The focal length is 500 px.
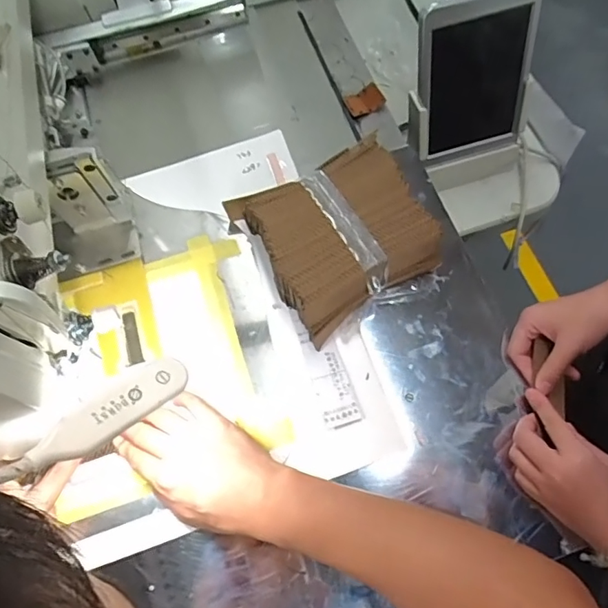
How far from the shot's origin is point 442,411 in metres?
0.488

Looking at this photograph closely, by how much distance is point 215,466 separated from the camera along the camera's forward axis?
1.399 feet

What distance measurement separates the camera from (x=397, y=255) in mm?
484

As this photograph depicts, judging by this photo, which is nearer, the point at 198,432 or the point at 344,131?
the point at 198,432

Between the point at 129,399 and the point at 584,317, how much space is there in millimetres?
390

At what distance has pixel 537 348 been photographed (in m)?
0.485

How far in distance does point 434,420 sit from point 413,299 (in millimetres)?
130

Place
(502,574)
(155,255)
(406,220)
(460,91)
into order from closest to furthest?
1. (502,574)
2. (406,220)
3. (155,255)
4. (460,91)

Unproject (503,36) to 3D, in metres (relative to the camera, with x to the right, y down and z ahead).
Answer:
(0.255, -0.342, 0.620)

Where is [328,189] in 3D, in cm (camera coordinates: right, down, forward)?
(2.5, -11.6, 50.6)

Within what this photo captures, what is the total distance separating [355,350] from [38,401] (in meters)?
0.292

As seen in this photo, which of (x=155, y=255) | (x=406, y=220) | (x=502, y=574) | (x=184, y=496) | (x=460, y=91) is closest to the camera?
(x=502, y=574)

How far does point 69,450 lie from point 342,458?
254 mm

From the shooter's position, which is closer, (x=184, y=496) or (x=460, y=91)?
(x=184, y=496)

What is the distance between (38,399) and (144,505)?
216mm

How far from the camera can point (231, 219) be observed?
1.863 ft

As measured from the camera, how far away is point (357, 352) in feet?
1.673

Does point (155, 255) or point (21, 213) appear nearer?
point (21, 213)

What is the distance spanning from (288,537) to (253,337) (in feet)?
0.645

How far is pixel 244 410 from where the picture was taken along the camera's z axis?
494mm

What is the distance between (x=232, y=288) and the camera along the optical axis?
1.783ft

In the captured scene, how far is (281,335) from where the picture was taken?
522 mm

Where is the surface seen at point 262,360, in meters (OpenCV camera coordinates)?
(-0.042, 0.057, 0.515)
